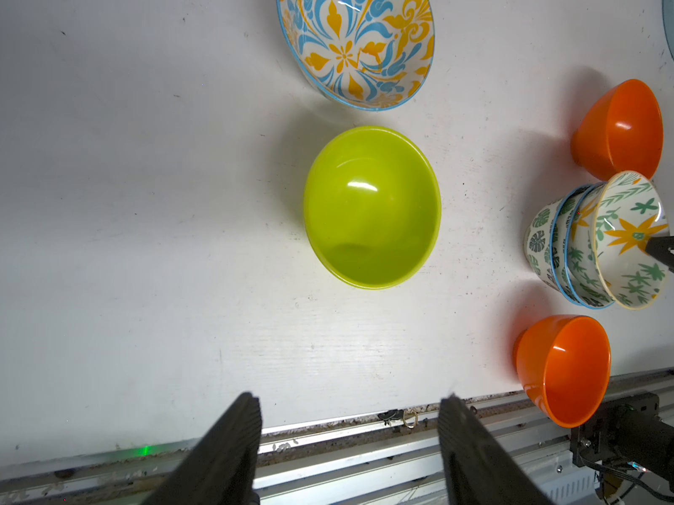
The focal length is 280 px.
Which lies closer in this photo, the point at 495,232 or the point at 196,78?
the point at 196,78

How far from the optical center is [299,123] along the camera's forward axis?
9.57 inches

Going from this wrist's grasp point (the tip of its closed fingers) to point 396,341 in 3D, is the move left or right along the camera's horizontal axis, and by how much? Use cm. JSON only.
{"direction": "right", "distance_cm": 5.4}

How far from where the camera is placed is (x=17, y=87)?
19.0 centimetres

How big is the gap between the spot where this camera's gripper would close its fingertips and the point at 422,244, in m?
0.15

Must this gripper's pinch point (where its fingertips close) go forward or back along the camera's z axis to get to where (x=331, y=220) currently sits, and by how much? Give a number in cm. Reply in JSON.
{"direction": "forward", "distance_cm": 14.7}

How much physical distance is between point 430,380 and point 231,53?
0.34 meters

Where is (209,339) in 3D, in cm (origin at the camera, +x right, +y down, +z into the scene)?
(-10.0, 6.4, 23.2)

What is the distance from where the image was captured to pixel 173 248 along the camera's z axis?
0.22 metres

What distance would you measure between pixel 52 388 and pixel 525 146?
47.8cm

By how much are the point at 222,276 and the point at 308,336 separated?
0.09m

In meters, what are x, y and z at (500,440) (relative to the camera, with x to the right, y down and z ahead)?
(0.197, 0.212, 0.333)

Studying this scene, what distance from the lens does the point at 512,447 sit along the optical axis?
0.34m

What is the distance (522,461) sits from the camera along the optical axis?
345 mm

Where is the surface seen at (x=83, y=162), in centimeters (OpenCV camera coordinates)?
(-17.2, -5.8, 20.2)

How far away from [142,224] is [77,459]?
16.2cm

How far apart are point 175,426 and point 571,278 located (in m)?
0.37

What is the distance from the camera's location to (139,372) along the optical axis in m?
0.22

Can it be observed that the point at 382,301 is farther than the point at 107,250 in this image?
Yes

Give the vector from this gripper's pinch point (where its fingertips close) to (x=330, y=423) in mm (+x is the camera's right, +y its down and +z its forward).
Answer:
(-11, 101, 174)

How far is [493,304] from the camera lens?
1.047 ft

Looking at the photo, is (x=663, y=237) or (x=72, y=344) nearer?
(x=72, y=344)

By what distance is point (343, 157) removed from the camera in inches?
8.67

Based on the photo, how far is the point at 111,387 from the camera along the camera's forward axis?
0.21 metres

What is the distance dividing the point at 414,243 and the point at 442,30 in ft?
0.71
